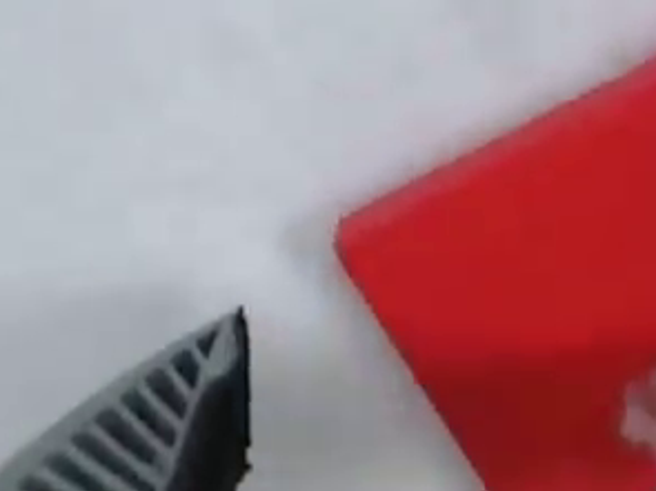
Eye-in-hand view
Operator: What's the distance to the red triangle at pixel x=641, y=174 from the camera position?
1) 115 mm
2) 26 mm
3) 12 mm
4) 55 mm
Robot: 1
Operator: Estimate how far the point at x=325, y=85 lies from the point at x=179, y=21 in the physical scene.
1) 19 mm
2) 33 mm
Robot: 1
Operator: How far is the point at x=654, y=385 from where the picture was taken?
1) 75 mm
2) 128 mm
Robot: 2
